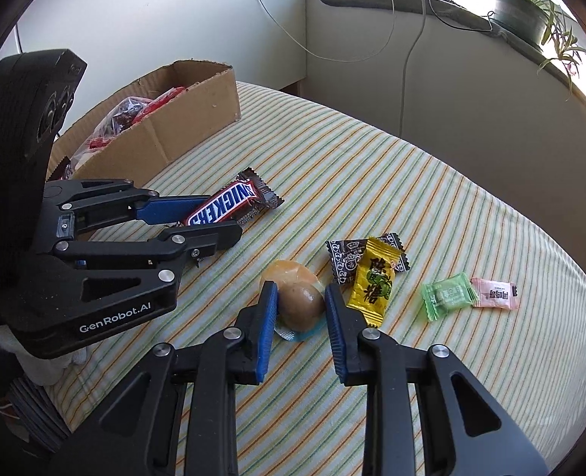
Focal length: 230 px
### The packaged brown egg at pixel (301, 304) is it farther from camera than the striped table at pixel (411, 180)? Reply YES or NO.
NO.

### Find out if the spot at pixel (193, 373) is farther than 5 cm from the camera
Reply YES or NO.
YES.

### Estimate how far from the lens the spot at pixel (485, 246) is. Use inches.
5.5 in.

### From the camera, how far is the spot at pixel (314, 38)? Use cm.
44.3 cm.

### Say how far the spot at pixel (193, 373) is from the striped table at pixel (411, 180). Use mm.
197 mm.

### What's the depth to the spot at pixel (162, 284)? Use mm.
80 mm.

